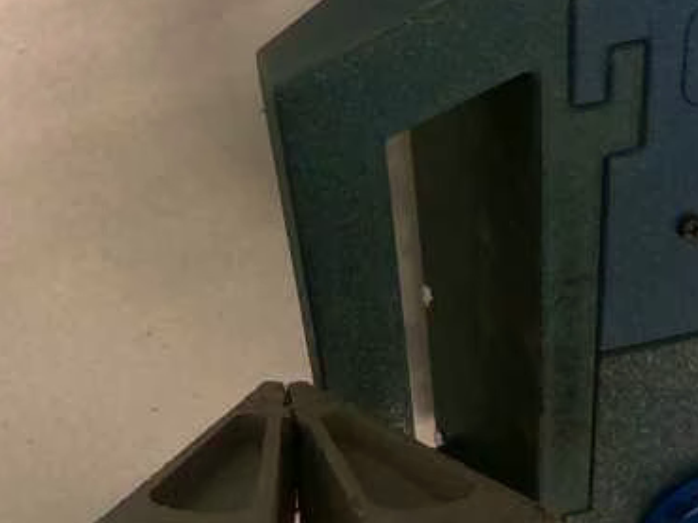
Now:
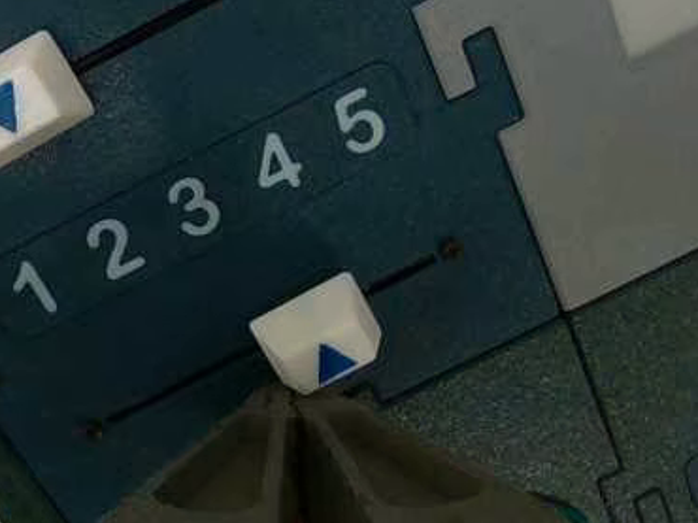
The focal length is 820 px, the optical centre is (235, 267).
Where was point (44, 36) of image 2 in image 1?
out of view
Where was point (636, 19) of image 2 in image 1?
out of view
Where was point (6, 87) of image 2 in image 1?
out of view
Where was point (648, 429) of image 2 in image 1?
out of view
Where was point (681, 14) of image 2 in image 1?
out of view
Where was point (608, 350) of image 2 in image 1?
out of view
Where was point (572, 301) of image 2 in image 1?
out of view
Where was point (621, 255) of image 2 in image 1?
out of view
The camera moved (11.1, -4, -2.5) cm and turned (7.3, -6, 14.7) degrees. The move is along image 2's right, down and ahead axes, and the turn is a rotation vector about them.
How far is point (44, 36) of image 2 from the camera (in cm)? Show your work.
In image 1: out of view, so can't triangulate
Estimated depth ~ 11.9 cm
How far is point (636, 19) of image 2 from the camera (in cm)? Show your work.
In image 1: out of view, so can't triangulate
Estimated depth ~ 13.4 cm
